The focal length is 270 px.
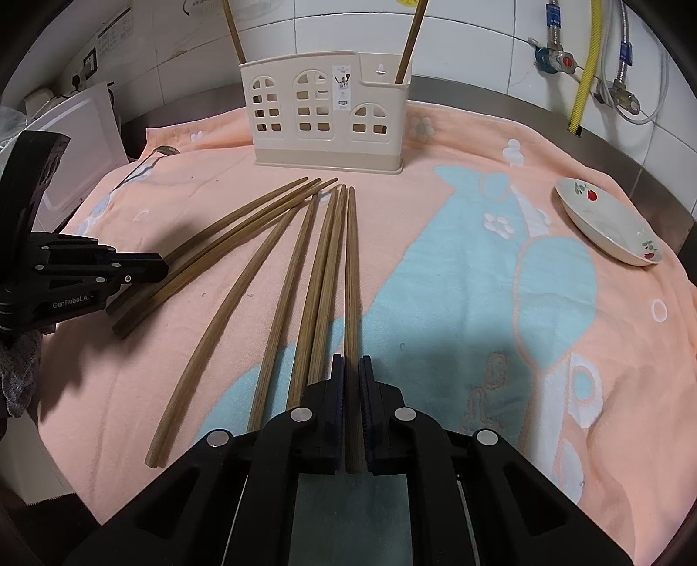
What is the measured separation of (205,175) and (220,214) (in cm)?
13.1

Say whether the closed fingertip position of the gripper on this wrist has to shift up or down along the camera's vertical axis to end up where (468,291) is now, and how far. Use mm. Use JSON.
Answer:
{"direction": "up", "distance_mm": 40}

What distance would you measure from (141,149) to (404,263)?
2.227ft

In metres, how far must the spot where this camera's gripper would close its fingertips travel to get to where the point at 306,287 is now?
0.06

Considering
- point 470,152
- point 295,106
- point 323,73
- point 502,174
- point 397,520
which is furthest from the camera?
point 470,152

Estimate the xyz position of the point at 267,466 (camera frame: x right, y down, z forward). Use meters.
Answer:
(-0.019, 0.041, 0.053)

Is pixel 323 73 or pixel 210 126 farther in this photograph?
pixel 210 126

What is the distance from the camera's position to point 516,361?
5.04 inches

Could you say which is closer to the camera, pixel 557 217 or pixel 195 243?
pixel 195 243

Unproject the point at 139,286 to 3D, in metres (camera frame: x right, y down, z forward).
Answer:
(-0.170, -0.008, 0.170)

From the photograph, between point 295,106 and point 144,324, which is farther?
point 295,106

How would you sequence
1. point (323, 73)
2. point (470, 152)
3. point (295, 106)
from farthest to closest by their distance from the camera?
point (470, 152) > point (295, 106) > point (323, 73)

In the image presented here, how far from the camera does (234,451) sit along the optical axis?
2.41 inches

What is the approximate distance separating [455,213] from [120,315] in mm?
302

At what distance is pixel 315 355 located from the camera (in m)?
0.14

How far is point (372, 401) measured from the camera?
0.08 m

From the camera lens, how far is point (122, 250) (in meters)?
0.21

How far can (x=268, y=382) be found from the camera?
12.5 centimetres

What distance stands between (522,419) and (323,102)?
0.32 metres

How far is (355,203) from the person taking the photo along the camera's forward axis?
236 mm

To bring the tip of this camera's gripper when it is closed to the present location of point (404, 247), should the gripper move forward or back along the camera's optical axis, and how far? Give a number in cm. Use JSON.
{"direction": "forward", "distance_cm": 6.5}

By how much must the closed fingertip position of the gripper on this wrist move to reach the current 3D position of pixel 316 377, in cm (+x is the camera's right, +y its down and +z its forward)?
(-1.7, 0.3, -0.2)

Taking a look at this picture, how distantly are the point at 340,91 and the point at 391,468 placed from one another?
0.30m

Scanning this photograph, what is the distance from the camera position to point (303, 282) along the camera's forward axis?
17.1 centimetres

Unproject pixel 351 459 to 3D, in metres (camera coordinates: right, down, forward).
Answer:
(0.001, 0.072, 0.102)

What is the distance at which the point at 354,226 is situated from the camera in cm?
20.7

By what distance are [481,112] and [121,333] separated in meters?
0.48
